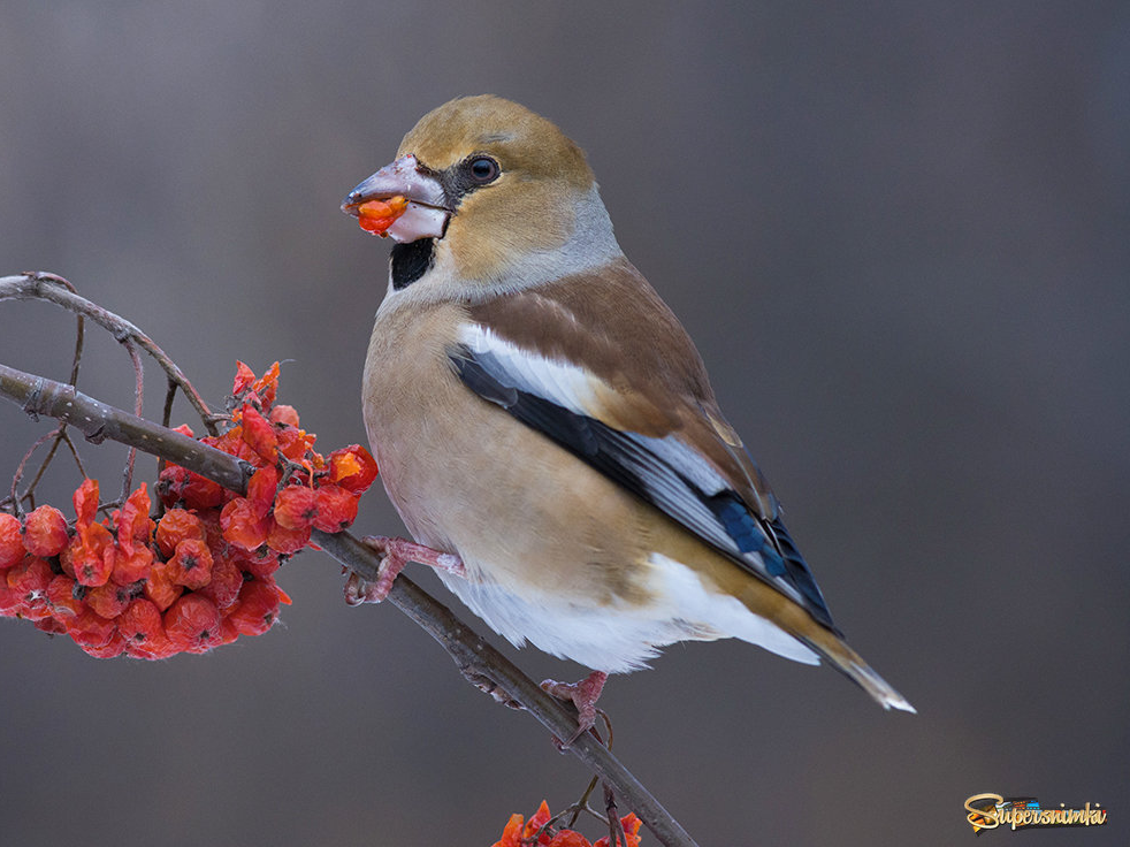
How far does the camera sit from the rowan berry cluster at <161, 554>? ~14.0 in
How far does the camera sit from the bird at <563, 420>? ~15.7 in
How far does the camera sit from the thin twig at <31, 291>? ~13.7 in
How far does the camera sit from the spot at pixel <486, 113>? ~16.8 in
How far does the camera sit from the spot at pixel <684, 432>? ~15.8 in
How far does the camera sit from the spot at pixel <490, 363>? ~16.0 in
